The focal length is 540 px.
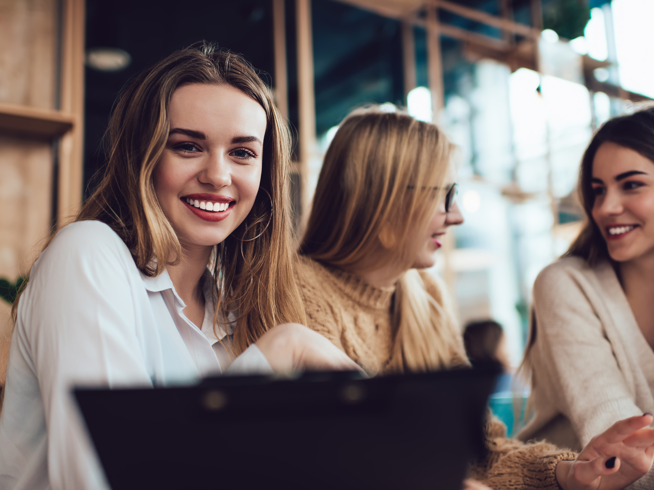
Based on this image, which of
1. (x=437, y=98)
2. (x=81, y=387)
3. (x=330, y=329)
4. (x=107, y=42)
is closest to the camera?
(x=81, y=387)

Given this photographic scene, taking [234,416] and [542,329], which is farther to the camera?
[542,329]

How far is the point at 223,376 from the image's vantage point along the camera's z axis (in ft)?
1.32

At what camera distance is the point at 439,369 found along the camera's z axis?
41 centimetres

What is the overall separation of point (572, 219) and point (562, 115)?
974 millimetres

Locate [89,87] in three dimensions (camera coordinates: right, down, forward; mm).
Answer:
(-1446, -959, 3256)

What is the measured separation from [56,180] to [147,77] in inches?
89.7

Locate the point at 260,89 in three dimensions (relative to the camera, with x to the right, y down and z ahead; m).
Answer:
(-0.14, -0.33, 1.15)

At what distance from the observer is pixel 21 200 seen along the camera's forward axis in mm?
2917

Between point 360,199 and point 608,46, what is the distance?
4.87m

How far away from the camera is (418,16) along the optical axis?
4826 millimetres

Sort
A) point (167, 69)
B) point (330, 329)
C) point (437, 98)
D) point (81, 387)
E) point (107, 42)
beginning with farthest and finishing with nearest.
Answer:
point (437, 98) → point (107, 42) → point (330, 329) → point (167, 69) → point (81, 387)

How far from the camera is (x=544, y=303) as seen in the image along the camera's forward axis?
1.58m

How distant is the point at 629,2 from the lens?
5.18m

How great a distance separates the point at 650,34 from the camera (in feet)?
16.4

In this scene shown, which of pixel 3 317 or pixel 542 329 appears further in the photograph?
pixel 3 317

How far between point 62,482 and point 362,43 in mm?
4563

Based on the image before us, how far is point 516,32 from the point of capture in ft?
17.7

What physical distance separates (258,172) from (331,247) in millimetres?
608

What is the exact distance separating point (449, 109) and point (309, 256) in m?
3.69

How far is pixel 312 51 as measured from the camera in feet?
13.8

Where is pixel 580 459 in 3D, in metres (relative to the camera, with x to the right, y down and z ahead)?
(0.49, 0.42, 1.06)

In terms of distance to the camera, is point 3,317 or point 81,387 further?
point 3,317
